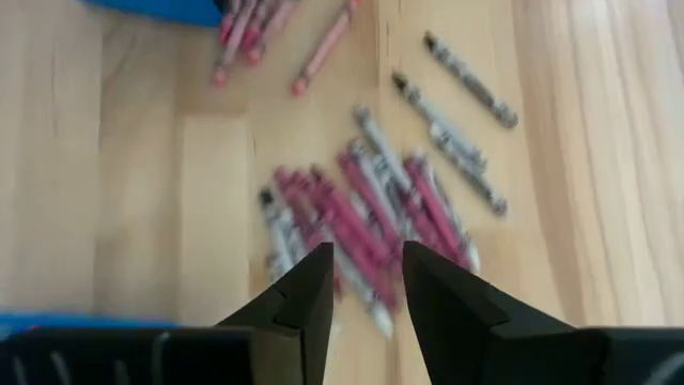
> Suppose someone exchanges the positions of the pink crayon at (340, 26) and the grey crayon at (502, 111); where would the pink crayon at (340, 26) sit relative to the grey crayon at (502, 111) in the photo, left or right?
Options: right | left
right
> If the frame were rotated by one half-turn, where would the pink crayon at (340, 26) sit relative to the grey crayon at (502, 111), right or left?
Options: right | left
right
